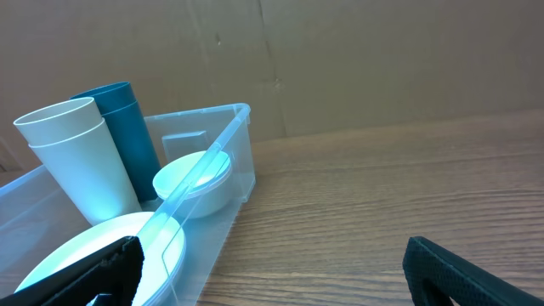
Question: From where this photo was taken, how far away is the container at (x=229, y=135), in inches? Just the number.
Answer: 13.6

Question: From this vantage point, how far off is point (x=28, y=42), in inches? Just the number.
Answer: 24.9

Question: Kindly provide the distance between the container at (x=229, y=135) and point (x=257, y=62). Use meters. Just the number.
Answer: 0.284

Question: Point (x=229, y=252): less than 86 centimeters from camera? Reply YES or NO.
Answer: YES

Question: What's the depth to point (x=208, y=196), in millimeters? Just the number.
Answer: 313

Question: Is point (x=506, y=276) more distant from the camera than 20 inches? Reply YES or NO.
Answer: NO

